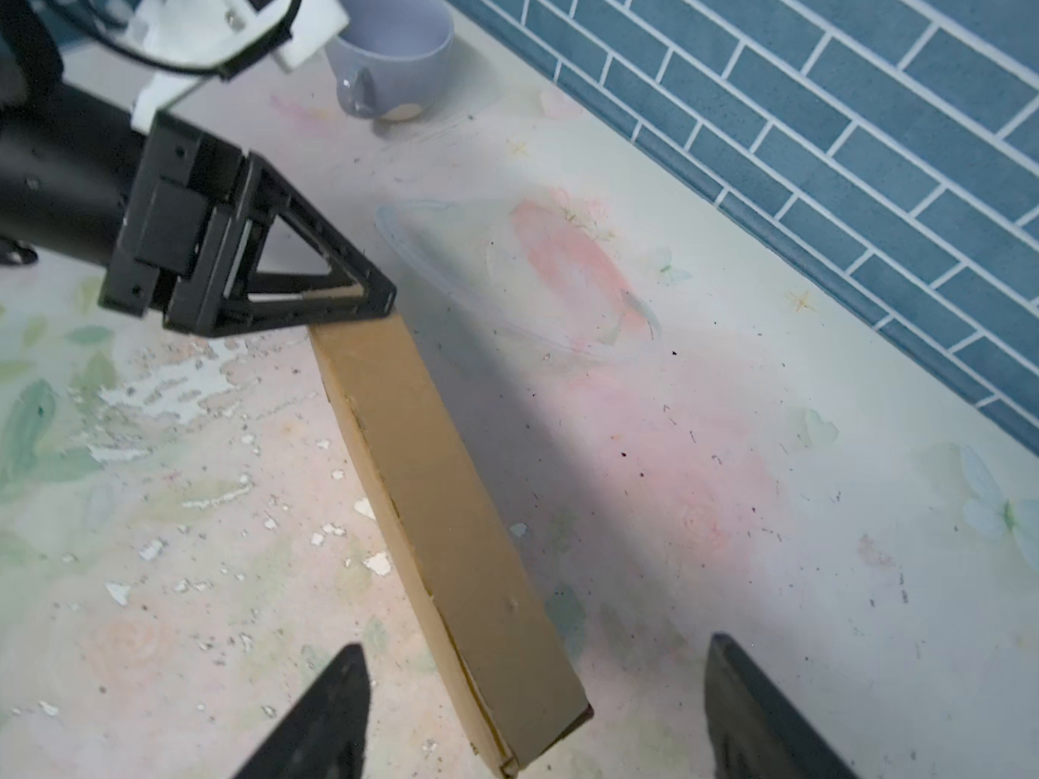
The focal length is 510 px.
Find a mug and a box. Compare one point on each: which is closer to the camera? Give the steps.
Mug: pixel (396, 36), depth ≈ 52.0 cm
Box: pixel (506, 671), depth ≈ 18.6 cm
Compare the depths: 18.6 < 52.0
Closer to the camera: box
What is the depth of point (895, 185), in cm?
47.6
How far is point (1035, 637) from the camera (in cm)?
41.4
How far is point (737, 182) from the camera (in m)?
0.572
